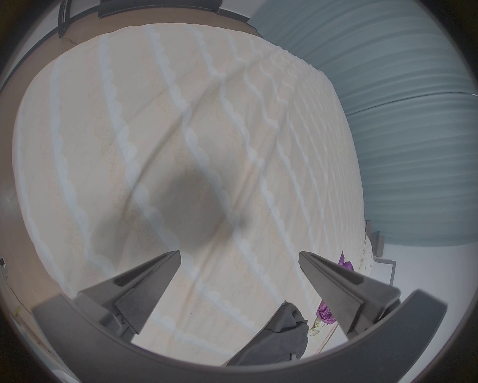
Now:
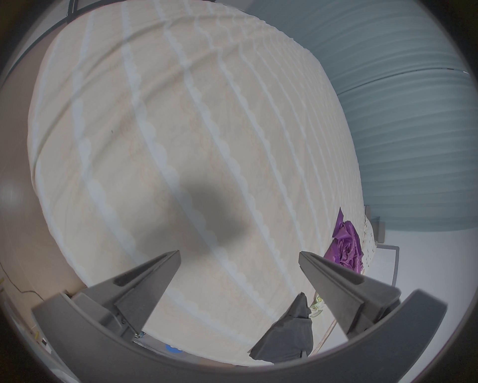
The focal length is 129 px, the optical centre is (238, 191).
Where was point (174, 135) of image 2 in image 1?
[234, 292]
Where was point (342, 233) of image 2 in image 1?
hidden
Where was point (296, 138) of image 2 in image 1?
[316, 227]
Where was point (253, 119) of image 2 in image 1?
[287, 241]
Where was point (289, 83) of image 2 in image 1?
[316, 158]
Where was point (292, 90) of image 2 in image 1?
[318, 168]
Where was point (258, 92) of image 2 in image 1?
[293, 204]
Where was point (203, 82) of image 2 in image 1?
[250, 228]
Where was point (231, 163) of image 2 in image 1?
[270, 286]
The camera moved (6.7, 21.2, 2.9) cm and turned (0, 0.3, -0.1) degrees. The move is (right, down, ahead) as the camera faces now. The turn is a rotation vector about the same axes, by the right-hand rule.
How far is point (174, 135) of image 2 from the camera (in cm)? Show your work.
In image 1: (234, 292)
Lens distortion: too large to triangulate
Estimated depth ≈ 13.2 cm
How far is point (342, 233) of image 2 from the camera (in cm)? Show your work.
In image 1: hidden, so can't triangulate
Estimated depth ≈ 35.3 cm
